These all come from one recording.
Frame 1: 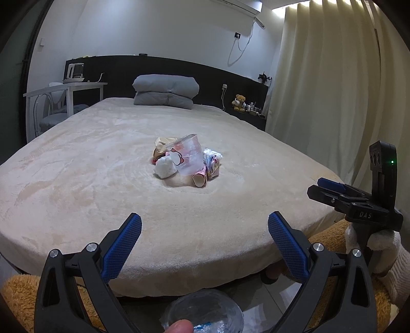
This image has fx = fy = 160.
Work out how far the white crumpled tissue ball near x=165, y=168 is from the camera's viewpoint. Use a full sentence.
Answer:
From the viewpoint of this photo, the white crumpled tissue ball near x=165, y=168 is 34.0 centimetres away.
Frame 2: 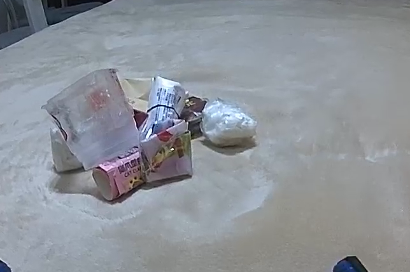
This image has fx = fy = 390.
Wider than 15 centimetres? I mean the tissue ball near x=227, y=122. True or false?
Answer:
false
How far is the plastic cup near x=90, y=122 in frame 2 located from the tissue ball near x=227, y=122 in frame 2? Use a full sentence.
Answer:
The actual distance between the plastic cup near x=90, y=122 in frame 2 and the tissue ball near x=227, y=122 in frame 2 is close to 13.8 centimetres.
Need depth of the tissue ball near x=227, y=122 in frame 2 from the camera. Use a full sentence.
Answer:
The distance from the camera to the tissue ball near x=227, y=122 in frame 2 is 39.0 centimetres.
